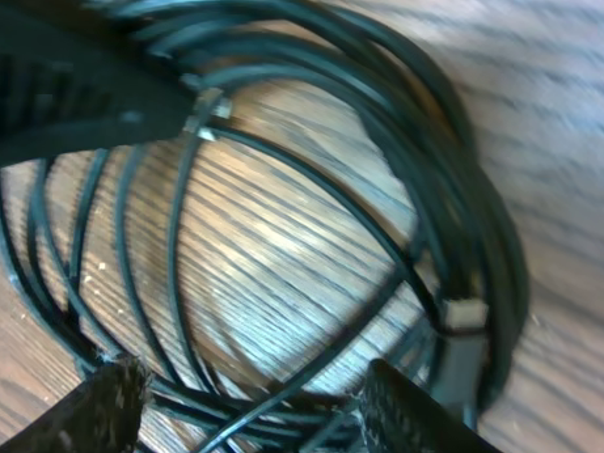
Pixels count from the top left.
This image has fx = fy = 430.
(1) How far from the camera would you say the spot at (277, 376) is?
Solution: 14.5 cm
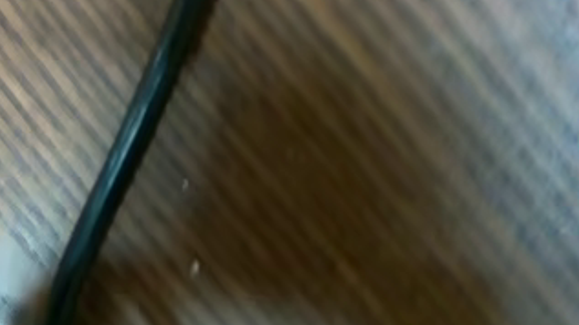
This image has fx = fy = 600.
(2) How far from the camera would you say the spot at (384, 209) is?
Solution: 9.4 cm
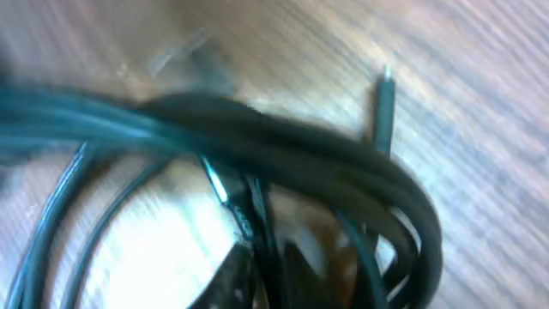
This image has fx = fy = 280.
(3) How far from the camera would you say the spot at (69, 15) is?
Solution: 11.9 cm
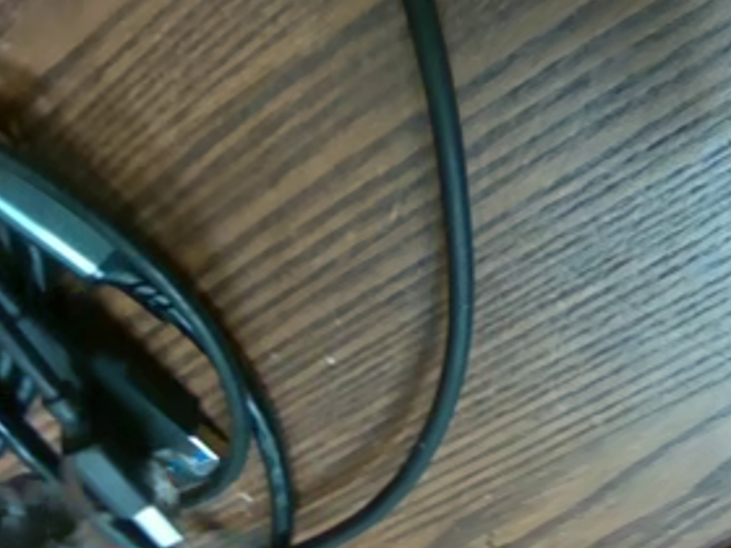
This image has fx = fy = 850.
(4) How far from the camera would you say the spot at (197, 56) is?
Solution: 12.8 cm
